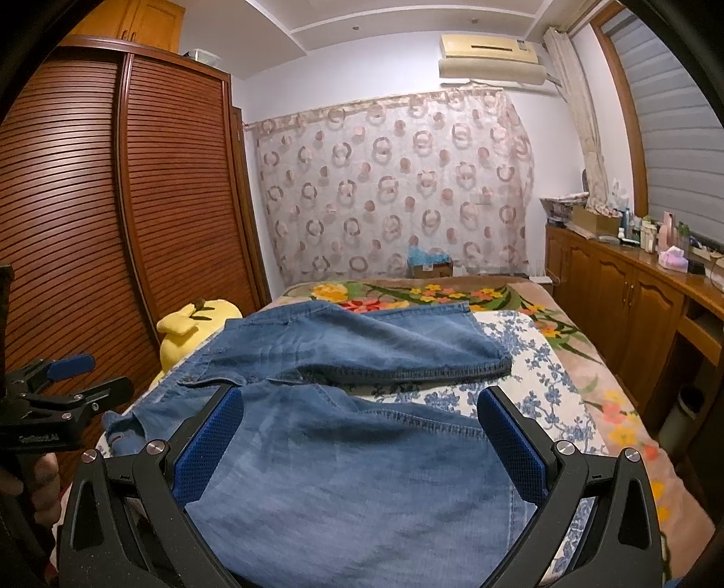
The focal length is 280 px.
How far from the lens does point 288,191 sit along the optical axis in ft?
7.325

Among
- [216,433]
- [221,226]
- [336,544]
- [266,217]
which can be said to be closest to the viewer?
[216,433]

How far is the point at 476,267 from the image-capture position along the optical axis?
2.067 meters

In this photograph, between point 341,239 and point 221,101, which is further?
point 341,239

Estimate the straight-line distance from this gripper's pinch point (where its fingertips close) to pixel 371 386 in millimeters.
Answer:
146

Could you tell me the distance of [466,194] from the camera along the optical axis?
192.7 centimetres

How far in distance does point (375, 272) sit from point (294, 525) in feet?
7.296

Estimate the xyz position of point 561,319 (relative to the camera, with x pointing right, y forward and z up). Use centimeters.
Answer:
(77.8, 90.9, -4.8)

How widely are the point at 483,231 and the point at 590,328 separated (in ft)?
3.517

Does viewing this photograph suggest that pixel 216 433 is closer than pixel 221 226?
Yes

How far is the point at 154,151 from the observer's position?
826mm

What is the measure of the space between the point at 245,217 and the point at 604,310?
2.061m

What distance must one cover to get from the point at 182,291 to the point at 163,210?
366mm

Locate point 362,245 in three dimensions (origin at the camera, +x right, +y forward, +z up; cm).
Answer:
(2.2, 226.7, 48.8)

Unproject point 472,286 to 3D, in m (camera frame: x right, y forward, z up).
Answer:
(0.556, 1.340, 0.098)

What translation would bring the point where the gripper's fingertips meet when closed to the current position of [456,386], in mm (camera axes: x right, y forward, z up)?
(89, 123, -37)

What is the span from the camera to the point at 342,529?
0.419ft

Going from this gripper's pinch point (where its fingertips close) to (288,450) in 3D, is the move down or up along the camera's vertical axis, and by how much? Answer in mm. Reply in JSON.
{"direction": "down", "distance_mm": 70}

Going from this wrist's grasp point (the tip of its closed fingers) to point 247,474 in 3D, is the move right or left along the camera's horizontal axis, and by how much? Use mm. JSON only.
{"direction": "left", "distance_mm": 81}

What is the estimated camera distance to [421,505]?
5.44 inches

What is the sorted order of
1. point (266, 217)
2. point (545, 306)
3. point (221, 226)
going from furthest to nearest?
point (266, 217)
point (221, 226)
point (545, 306)

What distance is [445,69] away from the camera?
1.473m

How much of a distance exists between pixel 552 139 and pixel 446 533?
8.133 ft

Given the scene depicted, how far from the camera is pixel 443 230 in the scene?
81.62 inches

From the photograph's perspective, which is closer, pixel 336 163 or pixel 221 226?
pixel 221 226

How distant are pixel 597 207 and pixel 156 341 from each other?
2473mm

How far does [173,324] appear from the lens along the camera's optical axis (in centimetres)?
76.1
